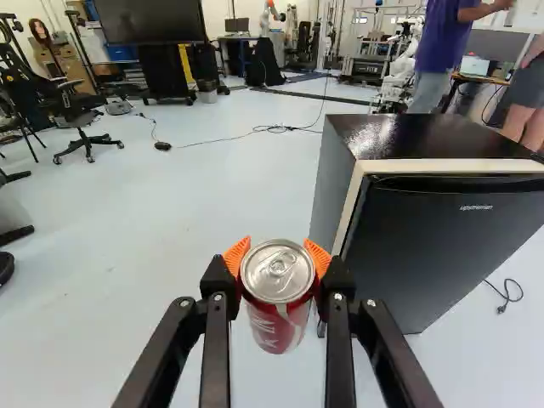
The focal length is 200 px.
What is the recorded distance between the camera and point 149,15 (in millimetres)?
2790

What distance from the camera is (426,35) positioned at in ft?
5.18

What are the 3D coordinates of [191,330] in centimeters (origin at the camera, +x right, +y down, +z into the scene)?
(-5.1, 6.6, 11.5)

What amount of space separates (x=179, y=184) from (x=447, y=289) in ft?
6.23

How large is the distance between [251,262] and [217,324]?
55 mm

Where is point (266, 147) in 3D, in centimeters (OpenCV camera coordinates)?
(-17.5, -78.1, 242.0)

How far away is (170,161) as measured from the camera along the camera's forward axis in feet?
6.99

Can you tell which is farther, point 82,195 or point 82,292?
point 82,195

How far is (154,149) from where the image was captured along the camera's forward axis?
2.38 meters

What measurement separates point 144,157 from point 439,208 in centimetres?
261.5

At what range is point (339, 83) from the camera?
18.135 feet

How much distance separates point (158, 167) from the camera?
2.03m

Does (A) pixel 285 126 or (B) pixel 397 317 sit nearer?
(B) pixel 397 317

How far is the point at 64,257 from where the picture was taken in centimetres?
119.3

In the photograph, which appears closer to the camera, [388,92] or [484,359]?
[484,359]

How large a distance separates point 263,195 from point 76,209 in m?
1.45

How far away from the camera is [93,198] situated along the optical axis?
1645mm
